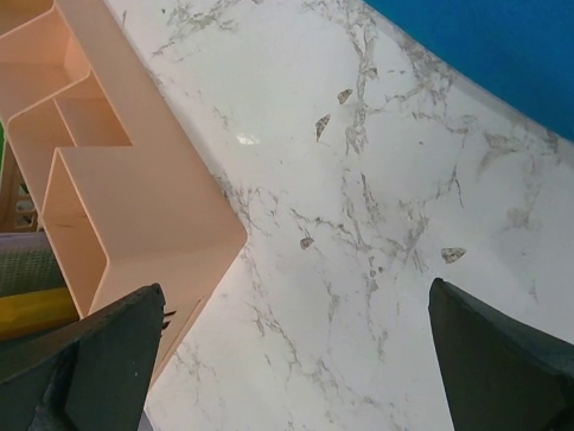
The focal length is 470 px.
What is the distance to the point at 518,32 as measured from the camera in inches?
6.30

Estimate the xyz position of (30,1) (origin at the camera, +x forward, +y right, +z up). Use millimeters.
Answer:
(424, -228, 190)

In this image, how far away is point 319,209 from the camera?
24.5 cm

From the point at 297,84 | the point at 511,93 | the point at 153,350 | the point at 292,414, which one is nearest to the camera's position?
the point at 153,350

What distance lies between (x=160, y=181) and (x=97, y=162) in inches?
1.44

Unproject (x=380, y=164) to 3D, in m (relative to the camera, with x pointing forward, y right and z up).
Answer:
(0.214, 0.043, 0.023)

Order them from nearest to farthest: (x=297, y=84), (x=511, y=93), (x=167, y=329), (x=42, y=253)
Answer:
(x=511, y=93) → (x=297, y=84) → (x=42, y=253) → (x=167, y=329)

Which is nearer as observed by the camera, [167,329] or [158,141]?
[158,141]

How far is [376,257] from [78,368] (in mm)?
155

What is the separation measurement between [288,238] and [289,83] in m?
0.084

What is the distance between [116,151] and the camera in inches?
11.16

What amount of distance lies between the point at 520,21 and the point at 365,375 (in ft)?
0.562

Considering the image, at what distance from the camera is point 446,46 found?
183 mm

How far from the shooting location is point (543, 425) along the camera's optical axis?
7.7cm

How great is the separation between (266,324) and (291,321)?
0.95 inches

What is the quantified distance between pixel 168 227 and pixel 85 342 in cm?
17.2

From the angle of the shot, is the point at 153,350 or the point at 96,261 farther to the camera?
the point at 96,261

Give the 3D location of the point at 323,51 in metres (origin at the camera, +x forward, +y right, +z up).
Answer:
(0.231, 0.018, 0.080)

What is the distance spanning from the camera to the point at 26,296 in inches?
10.79

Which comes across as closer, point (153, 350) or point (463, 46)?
point (153, 350)

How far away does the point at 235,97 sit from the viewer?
28.5 centimetres

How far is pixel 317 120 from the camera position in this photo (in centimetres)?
23.9

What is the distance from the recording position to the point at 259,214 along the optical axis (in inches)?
11.06
